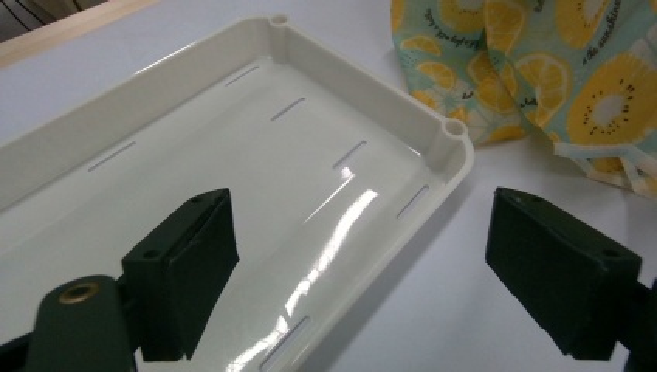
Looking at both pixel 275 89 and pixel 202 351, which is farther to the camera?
pixel 275 89

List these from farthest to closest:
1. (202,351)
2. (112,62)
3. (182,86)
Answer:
(112,62)
(182,86)
(202,351)

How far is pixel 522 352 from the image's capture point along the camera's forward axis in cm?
18.0

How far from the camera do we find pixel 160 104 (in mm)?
250

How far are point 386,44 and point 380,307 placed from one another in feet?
0.780

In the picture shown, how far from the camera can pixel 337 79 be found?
260 millimetres

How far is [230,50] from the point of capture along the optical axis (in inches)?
10.60

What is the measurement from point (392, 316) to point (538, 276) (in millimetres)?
122

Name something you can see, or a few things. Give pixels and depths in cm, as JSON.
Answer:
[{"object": "cream plastic tray", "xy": [233, 140], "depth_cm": 24.7}]

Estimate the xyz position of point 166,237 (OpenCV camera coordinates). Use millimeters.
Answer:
(-34, 11, 71)

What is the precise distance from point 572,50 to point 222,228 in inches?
8.22

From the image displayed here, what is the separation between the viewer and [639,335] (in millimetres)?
62

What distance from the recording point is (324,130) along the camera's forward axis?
9.98 inches

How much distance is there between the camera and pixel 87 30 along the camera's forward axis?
32.4cm

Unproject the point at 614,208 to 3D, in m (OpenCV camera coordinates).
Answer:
(0.196, 0.015, 0.229)

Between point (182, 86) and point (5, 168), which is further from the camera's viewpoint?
point (182, 86)

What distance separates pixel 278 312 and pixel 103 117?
0.174 m

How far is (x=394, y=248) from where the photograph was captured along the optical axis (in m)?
0.176
